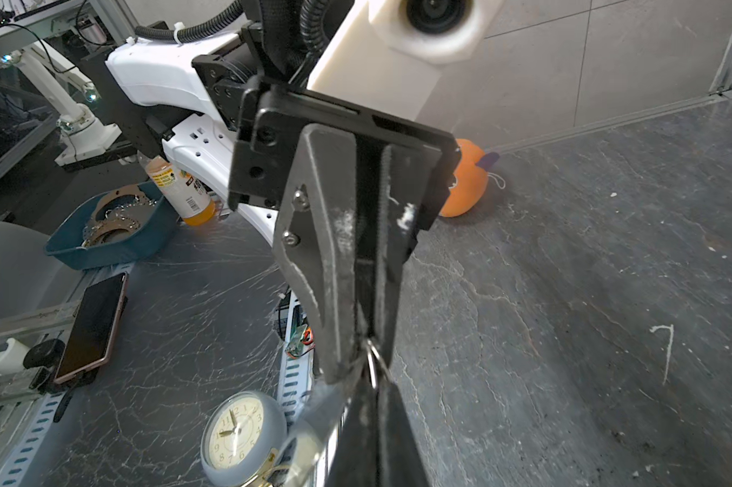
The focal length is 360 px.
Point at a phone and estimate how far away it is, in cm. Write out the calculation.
Pixel: (90, 345)
Endpoints: (80, 373), (113, 276)
Size in pixels = √((113 − 80)² + (373 − 276)²) = 102 px
Real size ≈ 15.6 cm
Depth = focal length × real size ÷ size in pixels = 360 × 15.6 ÷ 102 = 55.1 cm
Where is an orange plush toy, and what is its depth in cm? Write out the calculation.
Pixel: (475, 160)
Endpoints: (463, 213), (478, 147)
Size in pixels = √((478 − 463)² + (213 − 147)²) = 68 px
Real size ≈ 9.8 cm
Depth = focal length × real size ÷ size in pixels = 360 × 9.8 ÷ 68 = 51.9 cm
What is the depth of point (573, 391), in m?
0.39
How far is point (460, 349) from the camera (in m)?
0.44
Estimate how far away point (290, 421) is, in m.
0.43
